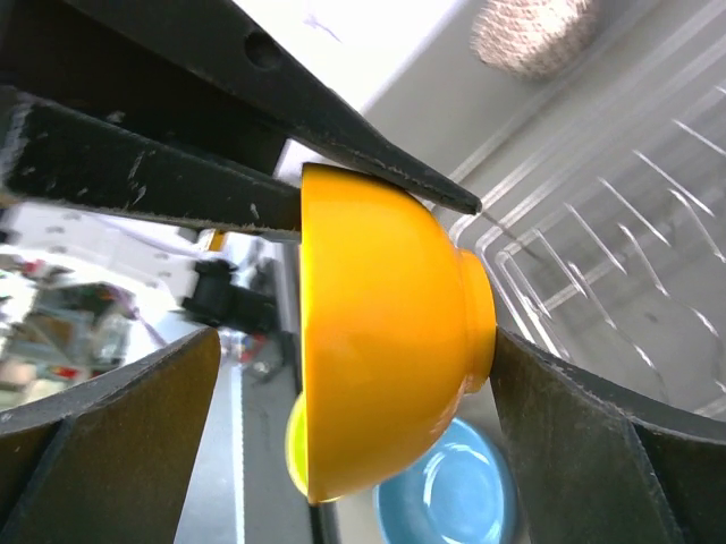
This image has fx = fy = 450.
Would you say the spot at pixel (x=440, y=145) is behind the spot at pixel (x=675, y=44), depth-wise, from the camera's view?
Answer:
Yes
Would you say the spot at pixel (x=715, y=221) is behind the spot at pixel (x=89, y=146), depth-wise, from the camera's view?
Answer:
Yes
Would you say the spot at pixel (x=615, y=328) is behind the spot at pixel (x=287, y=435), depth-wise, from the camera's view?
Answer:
No
